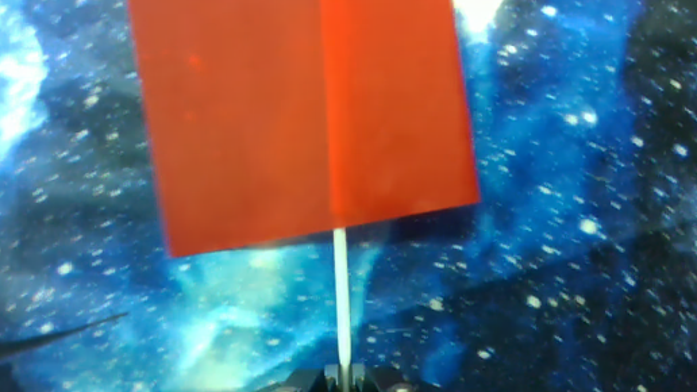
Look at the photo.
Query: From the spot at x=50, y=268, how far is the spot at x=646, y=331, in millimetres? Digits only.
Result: 308
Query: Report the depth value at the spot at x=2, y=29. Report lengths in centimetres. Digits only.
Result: 30.1
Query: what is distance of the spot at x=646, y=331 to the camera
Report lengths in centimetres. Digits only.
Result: 32.0
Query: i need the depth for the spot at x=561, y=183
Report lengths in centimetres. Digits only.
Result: 31.9
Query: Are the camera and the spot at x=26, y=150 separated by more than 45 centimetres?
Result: Nope
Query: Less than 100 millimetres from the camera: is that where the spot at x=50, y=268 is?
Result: Nope
